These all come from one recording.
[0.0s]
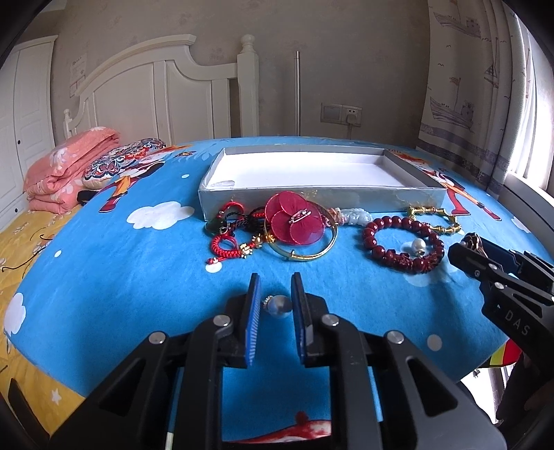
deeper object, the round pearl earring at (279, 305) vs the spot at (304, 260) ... spot at (304, 260)
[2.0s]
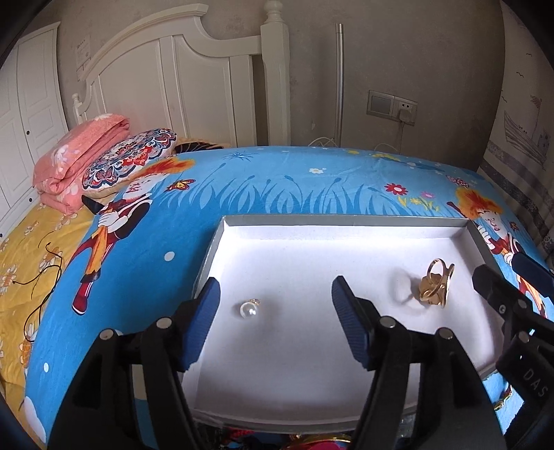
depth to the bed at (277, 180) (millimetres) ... 303
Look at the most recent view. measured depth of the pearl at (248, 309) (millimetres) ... 159
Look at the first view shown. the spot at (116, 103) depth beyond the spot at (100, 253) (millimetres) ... 633
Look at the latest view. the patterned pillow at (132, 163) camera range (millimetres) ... 474
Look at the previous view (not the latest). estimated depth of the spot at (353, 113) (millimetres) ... 770
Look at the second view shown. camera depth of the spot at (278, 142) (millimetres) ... 706
